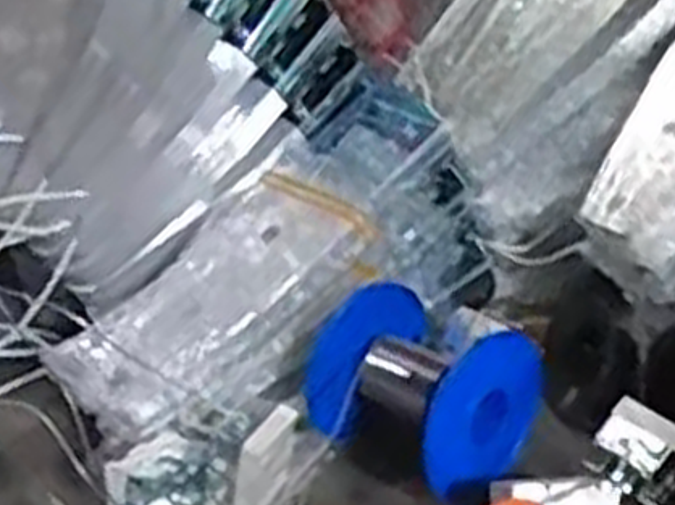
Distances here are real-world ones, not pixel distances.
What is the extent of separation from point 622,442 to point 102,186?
0.766 ft

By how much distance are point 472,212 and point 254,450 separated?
155 mm

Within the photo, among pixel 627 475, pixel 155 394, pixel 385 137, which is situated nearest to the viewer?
pixel 627 475

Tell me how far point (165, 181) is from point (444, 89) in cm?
12.9

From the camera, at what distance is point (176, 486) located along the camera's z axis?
46.7 cm

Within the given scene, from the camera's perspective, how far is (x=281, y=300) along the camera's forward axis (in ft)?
1.660

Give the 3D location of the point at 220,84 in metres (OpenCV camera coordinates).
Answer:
(-0.048, -0.070, 0.536)

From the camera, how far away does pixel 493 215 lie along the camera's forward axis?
0.562 meters

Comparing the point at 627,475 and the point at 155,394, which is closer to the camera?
the point at 627,475

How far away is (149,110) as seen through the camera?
52.3 cm

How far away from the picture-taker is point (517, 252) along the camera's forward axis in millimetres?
566

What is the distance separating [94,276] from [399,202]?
0.440 feet

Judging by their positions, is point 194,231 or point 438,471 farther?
point 194,231

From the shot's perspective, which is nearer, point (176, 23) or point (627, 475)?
point (627, 475)

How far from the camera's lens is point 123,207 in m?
0.540

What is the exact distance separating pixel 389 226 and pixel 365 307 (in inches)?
1.81

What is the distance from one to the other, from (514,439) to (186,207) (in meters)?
0.177

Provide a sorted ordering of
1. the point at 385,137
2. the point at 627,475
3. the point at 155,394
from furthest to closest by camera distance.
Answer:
1. the point at 385,137
2. the point at 155,394
3. the point at 627,475

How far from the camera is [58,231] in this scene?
0.528 meters

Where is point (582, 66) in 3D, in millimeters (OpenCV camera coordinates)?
(105, -80, 540)

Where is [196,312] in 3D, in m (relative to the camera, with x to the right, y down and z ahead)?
(-0.056, 0.024, 0.512)

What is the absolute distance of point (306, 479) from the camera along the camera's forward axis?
0.505 metres

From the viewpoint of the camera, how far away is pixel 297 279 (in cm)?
50.8
